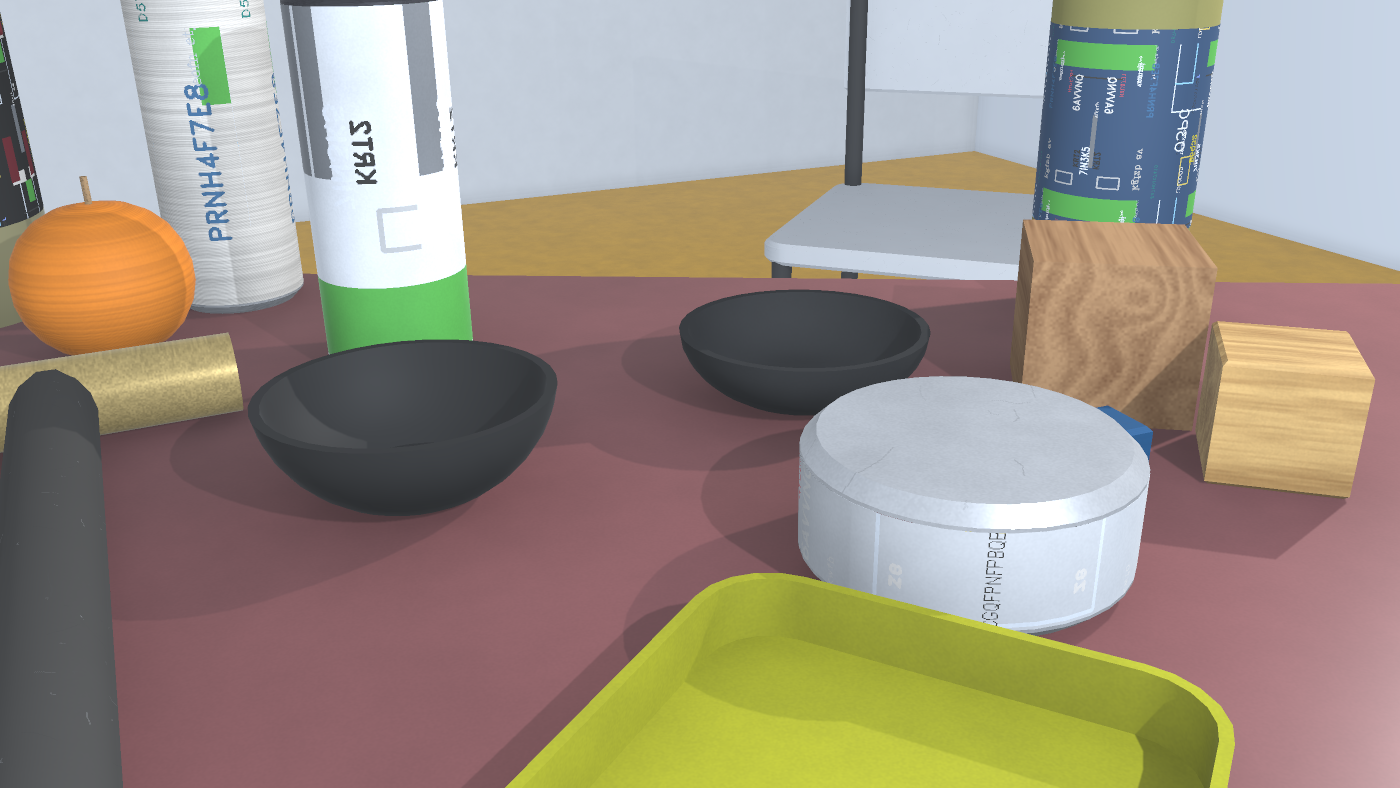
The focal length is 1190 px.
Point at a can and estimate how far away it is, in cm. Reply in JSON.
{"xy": [973, 500], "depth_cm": 26.2}
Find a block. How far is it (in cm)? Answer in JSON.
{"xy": [1282, 409], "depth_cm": 33.1}
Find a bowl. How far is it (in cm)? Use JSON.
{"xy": [801, 344], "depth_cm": 43.7}
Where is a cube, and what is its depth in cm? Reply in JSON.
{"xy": [1114, 316], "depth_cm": 37.1}
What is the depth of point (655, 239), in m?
3.421
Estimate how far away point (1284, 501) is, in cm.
33.5
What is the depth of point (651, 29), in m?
3.908
